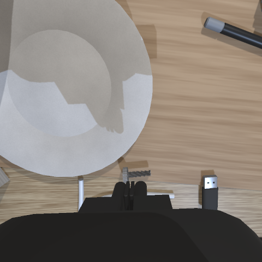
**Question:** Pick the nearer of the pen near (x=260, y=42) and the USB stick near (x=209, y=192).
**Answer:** The closer one is the pen.

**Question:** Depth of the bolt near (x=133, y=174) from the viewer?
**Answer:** Maybe 16.4 cm.

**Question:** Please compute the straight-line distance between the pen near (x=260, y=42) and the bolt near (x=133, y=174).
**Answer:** Close to 14.9 cm.

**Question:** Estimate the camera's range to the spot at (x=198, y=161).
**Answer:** I'd estimate 16.7 cm.

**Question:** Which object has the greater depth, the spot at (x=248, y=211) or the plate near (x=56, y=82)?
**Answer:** The spot at (x=248, y=211), it's more distant.

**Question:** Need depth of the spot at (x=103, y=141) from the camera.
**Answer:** That's 15.6 cm.

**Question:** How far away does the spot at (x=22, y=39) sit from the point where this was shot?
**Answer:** Roughly 14.5 cm from the viewpoint.

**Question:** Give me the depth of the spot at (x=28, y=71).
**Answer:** About 15.2 cm.

